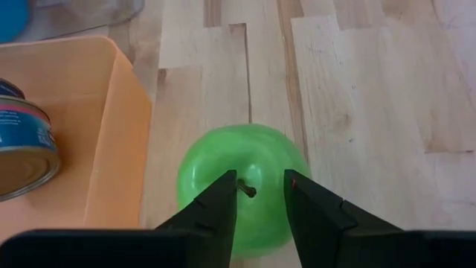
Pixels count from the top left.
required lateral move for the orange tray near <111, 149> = left
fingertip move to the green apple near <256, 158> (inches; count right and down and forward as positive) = [-0.1, -0.1, +0.5]
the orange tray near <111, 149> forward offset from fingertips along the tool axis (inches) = 1.6
